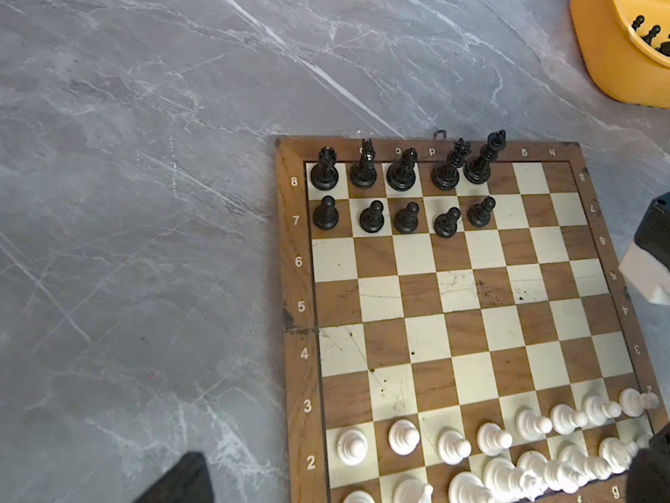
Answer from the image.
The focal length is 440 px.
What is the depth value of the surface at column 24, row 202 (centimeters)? That's 29.1 cm.
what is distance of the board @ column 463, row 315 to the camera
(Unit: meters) The camera is 0.273 m from the board @ column 463, row 315.
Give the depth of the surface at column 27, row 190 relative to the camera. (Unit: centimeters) Approximately 29.4 cm.
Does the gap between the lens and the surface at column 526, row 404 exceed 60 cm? no
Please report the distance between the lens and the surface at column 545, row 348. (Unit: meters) 0.271 m or so.
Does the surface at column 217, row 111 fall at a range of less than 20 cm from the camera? no
